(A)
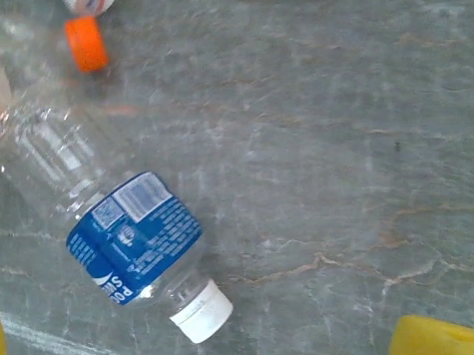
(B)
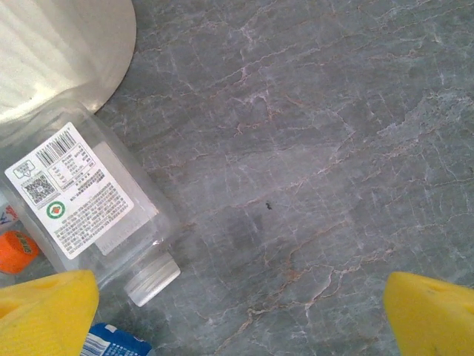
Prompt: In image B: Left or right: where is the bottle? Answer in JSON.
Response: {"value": "left"}

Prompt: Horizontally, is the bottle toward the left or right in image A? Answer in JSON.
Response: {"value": "left"}

